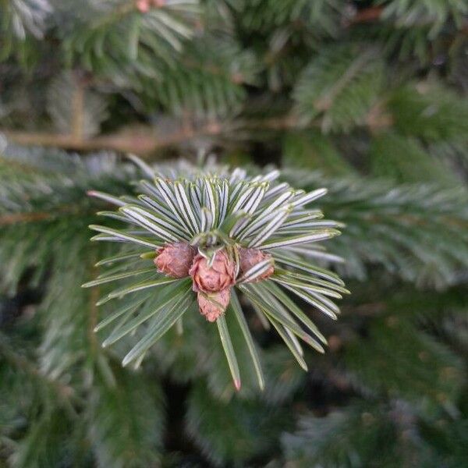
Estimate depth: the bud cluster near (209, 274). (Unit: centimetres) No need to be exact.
About 12 cm

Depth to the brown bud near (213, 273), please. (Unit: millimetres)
About 121 mm

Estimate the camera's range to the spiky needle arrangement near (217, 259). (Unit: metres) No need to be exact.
About 0.12 m

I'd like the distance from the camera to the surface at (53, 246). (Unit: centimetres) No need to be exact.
About 16 cm

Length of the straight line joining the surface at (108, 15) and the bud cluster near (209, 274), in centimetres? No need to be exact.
About 9 cm

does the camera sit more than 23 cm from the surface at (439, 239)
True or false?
False

